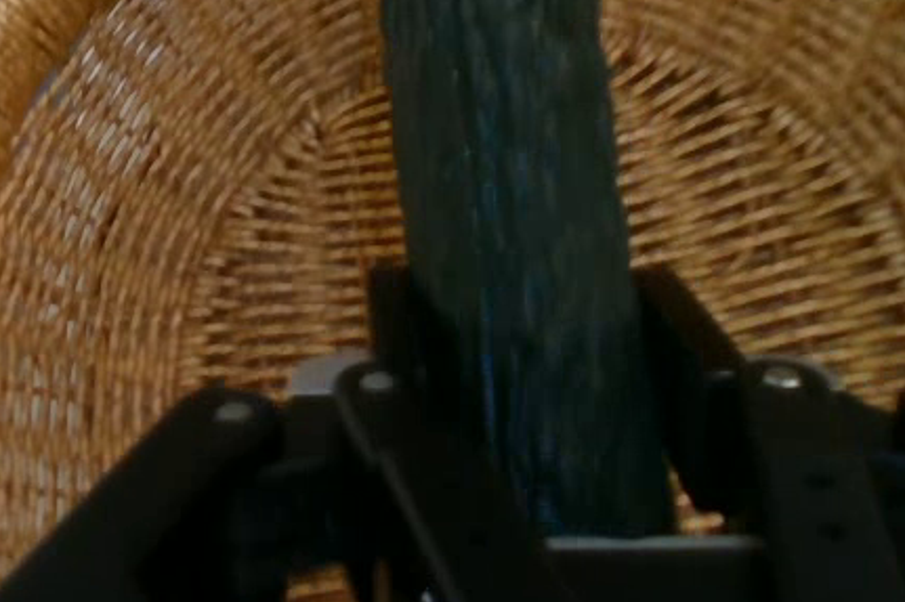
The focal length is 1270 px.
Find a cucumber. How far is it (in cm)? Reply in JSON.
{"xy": [502, 97], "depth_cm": 15.7}
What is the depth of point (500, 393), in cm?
15.3
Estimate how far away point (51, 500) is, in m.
0.281
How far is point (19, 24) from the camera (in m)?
0.288
